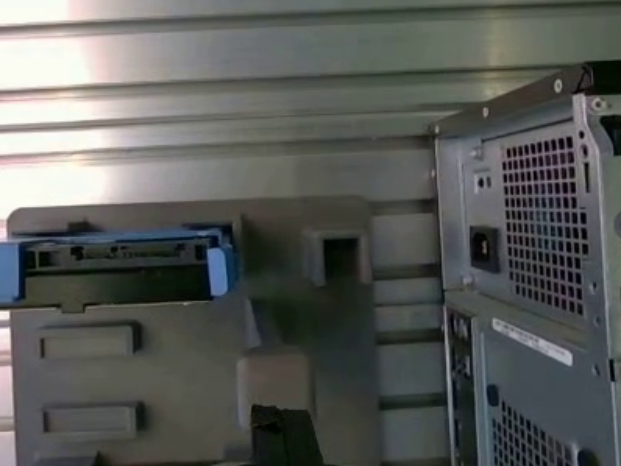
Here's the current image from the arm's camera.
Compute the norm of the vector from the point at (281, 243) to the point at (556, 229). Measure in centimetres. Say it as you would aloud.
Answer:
sixteen centimetres
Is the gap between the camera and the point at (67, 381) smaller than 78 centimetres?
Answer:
yes
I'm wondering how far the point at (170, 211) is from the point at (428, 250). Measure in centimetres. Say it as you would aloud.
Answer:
sixteen centimetres
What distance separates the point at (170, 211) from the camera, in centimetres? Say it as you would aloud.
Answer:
thirty-seven centimetres
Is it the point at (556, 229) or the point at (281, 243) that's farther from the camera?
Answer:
the point at (281, 243)
